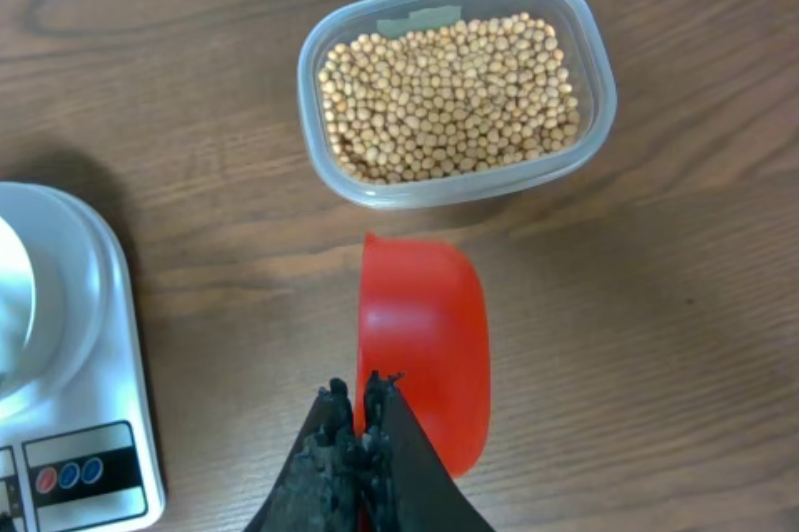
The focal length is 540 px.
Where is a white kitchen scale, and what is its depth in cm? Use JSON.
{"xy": [50, 461], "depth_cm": 31.3}
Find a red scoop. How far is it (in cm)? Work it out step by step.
Location: (424, 336)
Opposite edges: (359, 354), (487, 358)
Size in the image = sqrt((487 - 359)^2 + (358 - 354)^2) = 128 px
Actual size ≈ 2.6 cm
Distance from the camera = focal length * actual size / size in the image = 540 * 2.6 / 128 = 11.0 cm
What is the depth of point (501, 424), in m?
0.31
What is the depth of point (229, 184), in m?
0.36
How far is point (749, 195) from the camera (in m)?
0.33
